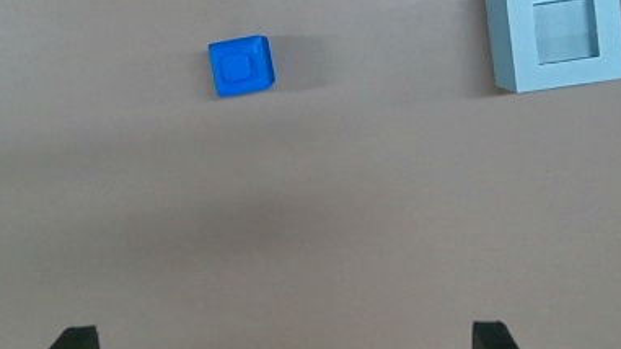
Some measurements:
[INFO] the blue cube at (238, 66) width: 1.9 inches.
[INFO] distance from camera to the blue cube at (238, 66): 21.0 inches.
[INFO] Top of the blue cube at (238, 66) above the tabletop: 2.6 inches.
